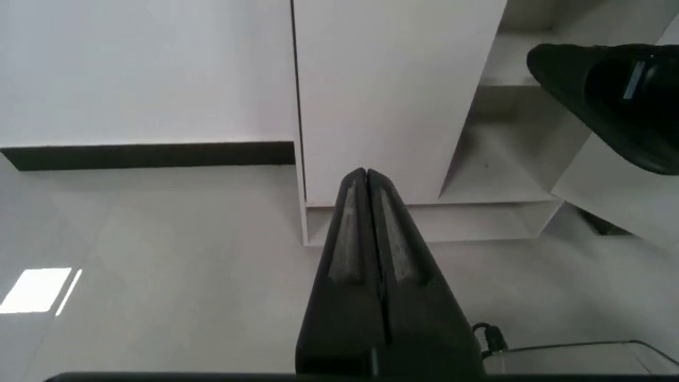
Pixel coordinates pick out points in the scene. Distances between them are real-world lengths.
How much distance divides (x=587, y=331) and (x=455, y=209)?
9.05 inches

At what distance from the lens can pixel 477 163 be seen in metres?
0.505

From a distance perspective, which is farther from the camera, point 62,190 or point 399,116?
point 62,190

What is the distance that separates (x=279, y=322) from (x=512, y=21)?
515 mm

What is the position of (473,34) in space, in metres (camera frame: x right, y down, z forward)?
(0.122, -0.146, 0.311)

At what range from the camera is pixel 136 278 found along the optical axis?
1.526 feet

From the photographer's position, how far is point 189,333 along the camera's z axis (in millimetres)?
420

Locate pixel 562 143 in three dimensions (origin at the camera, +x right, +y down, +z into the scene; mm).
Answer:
(296, -70, 453)

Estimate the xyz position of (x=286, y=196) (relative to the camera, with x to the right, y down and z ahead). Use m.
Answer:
(-0.084, 0.000, 0.573)

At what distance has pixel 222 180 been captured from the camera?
589mm

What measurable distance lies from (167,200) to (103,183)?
12.2cm

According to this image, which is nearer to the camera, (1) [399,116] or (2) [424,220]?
(1) [399,116]

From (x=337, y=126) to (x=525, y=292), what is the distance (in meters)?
0.348

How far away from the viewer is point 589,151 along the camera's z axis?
0.419 meters

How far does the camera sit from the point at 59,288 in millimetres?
452

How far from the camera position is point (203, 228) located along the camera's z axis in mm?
524

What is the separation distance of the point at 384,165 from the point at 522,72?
0.611 ft

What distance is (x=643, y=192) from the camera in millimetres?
406

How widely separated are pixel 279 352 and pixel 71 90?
48.0 centimetres

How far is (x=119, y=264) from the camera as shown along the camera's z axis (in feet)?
1.567
